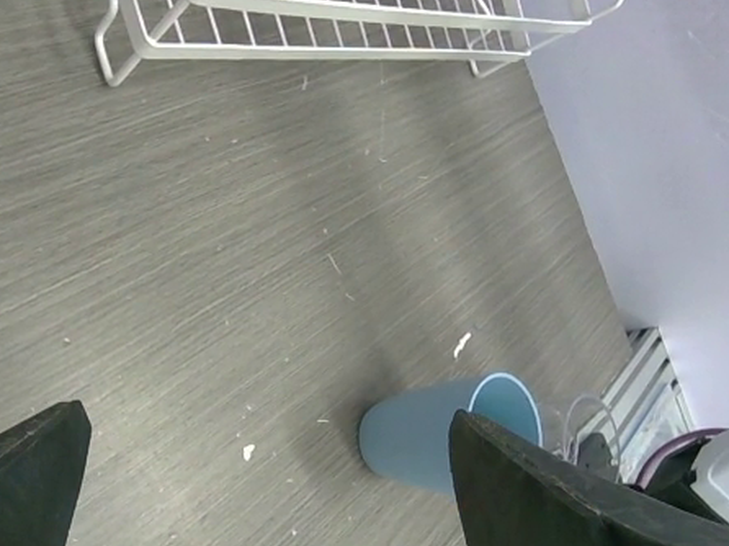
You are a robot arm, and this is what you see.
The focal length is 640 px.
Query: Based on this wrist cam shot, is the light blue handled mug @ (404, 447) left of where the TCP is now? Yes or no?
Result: No.
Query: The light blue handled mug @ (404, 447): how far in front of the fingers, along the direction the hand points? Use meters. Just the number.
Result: 0.131
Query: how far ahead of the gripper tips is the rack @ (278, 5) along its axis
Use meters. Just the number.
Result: 0.251
